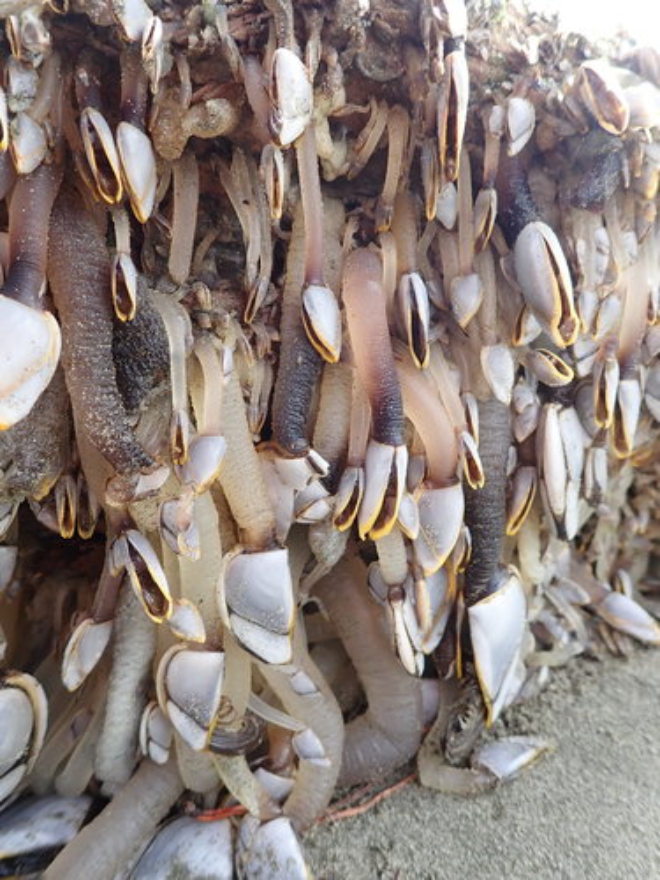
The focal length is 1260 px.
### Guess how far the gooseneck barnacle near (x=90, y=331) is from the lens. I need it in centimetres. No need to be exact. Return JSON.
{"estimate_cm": 28}

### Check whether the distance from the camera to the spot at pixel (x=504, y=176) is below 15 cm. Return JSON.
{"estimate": false}

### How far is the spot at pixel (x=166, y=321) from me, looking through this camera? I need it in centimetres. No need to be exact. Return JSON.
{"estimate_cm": 29}

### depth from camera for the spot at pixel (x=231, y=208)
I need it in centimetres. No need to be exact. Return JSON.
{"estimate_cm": 31}

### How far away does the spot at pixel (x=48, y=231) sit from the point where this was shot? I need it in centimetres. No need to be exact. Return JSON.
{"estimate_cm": 28}

